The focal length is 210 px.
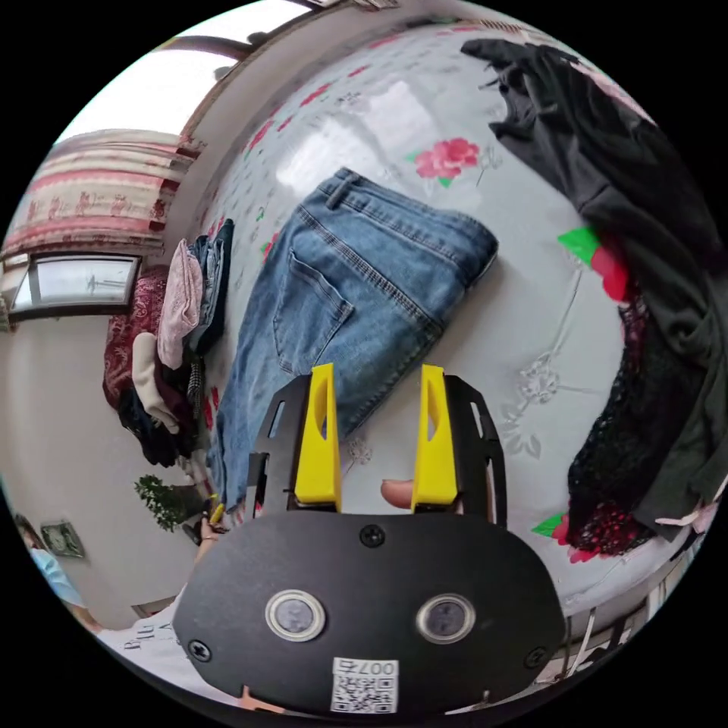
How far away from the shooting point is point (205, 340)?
50.3cm

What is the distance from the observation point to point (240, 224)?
46.4cm

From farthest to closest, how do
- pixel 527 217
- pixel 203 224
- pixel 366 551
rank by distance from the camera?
pixel 203 224 → pixel 527 217 → pixel 366 551

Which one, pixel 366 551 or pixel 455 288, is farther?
pixel 455 288

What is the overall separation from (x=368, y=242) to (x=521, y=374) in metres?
0.178

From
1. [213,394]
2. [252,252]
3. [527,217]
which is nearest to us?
[527,217]

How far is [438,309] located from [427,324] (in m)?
0.014

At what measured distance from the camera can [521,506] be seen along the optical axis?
5.30 inches

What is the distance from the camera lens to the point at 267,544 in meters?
0.041

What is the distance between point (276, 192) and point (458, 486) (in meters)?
0.574

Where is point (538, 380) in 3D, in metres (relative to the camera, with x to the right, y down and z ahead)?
(0.136, 0.007, 0.134)

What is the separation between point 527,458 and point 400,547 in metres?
0.160

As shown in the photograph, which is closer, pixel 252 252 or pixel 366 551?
pixel 366 551

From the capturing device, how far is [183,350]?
45.5cm

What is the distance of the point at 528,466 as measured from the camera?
0.442 ft

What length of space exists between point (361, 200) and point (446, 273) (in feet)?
0.450

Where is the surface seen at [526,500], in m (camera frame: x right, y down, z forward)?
(0.142, 0.112, 0.133)

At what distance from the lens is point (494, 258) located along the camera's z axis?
0.147 m

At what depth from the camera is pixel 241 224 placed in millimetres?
456

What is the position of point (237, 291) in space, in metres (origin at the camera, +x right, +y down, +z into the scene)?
(-0.301, -0.190, 0.435)

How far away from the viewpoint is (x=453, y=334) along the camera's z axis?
173 millimetres

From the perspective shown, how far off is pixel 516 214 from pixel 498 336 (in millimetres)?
118

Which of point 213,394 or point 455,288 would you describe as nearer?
point 455,288
